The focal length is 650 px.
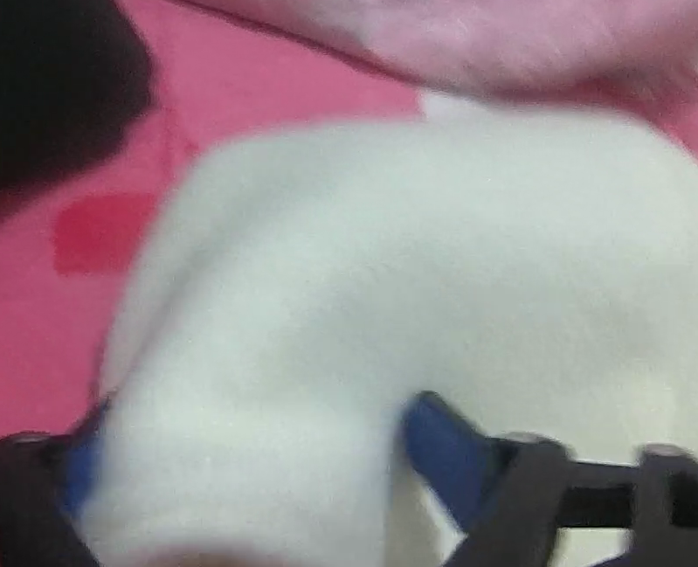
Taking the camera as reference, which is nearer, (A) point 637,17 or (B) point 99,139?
(B) point 99,139

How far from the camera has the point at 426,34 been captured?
0.41m

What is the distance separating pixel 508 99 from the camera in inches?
17.74

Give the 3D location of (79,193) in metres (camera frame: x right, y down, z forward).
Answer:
(-0.111, -0.037, 0.256)

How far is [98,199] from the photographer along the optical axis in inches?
10.11

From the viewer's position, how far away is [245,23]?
399 millimetres

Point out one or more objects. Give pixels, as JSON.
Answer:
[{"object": "folded cream knit garment", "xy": [442, 270]}]

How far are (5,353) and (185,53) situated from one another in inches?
8.90

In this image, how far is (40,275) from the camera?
0.22 meters

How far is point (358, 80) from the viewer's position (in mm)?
398

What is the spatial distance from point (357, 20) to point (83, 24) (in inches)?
7.31

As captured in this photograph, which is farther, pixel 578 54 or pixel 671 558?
pixel 578 54

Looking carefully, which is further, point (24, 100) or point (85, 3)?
point (85, 3)

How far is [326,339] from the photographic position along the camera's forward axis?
14.1 cm

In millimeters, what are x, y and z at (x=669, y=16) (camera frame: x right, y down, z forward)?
(241, -192, 416)

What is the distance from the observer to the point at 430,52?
16.12 inches

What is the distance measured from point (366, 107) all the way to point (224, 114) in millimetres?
94

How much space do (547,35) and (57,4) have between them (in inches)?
12.60
